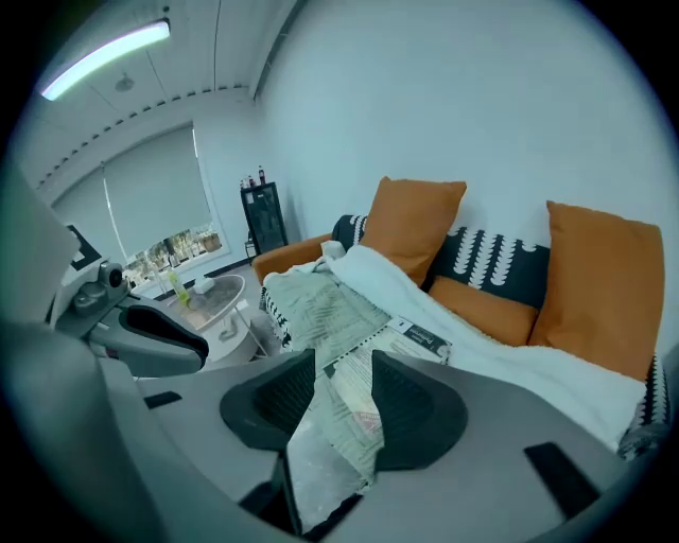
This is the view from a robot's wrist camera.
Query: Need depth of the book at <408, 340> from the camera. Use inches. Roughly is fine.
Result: 14 in.
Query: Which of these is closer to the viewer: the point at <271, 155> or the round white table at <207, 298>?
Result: The round white table at <207, 298>, I think.
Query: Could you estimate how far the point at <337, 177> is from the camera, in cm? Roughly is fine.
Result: I'd say 101 cm.
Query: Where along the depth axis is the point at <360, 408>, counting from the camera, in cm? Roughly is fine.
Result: Close to 27 cm.
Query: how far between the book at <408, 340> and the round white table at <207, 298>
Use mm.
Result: That's roughly 1025 mm.
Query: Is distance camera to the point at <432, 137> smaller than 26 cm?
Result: no
